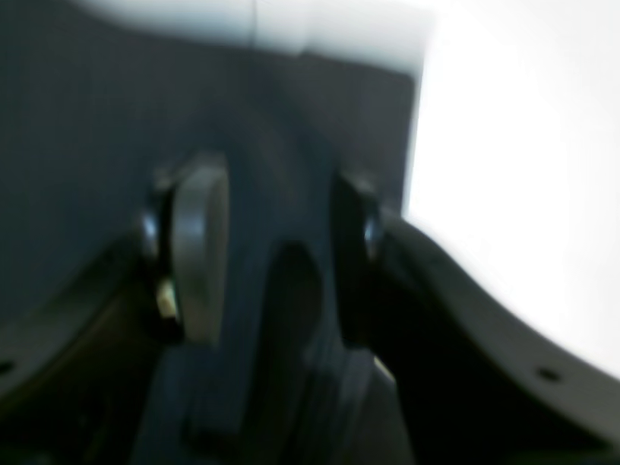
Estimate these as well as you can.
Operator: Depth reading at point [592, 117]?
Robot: 18.4 cm
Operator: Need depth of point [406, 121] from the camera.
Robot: 18.8 cm
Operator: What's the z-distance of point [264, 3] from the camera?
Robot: 19.5 cm
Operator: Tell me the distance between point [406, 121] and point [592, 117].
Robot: 7.6 cm
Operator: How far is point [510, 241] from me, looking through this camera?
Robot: 18.6 cm
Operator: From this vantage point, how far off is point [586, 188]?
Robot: 18.3 cm
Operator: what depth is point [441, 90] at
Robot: 19.3 cm
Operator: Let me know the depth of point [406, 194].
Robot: 19.0 cm
